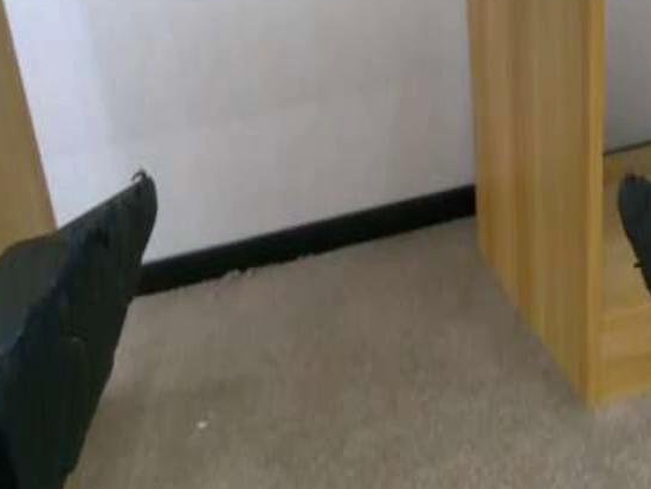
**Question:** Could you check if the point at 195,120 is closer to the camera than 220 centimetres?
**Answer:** Yes

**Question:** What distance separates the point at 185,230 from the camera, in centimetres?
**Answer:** Roughly 106.2 centimetres.

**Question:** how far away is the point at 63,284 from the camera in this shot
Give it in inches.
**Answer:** 3.5 inches or so.

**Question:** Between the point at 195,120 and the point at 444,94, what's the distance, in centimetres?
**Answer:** The distance is about 45.3 centimetres.

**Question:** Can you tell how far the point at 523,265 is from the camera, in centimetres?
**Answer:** Depth: 80.2 centimetres.

